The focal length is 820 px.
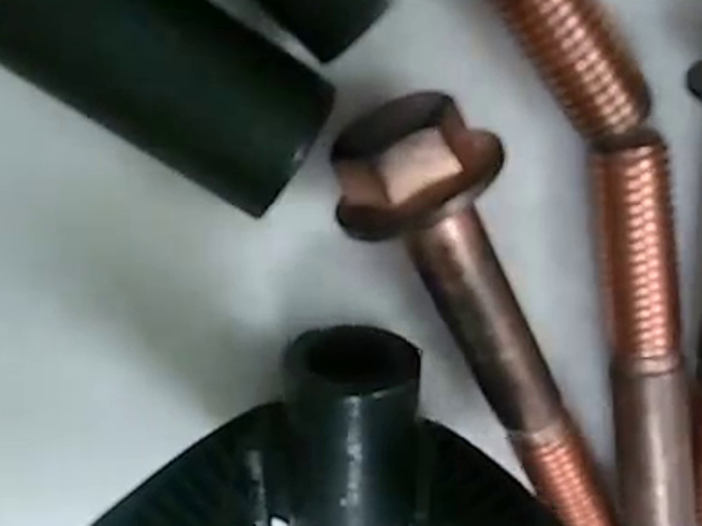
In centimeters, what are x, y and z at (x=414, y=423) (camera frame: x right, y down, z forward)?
(0.9, 2.2, 11.2)

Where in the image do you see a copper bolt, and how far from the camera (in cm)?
(468, 276), 10.8 cm

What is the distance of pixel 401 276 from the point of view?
0.121 m

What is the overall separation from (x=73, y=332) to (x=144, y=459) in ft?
0.083

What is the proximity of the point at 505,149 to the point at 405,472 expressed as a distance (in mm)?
47

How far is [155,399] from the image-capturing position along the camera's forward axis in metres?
0.129

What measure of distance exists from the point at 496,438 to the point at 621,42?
62mm

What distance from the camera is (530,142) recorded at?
4.40 inches

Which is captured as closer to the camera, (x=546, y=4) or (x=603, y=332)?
(x=546, y=4)

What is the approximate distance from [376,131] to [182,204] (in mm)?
32

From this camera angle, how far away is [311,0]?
9.5cm

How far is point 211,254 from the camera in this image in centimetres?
11.9

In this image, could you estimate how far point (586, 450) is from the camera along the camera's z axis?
0.125m

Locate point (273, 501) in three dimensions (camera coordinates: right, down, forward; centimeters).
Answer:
(-1.2, 3.6, 12.1)

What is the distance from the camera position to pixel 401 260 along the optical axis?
0.394 ft

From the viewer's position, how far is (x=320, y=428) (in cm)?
10.7

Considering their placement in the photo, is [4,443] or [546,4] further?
[4,443]
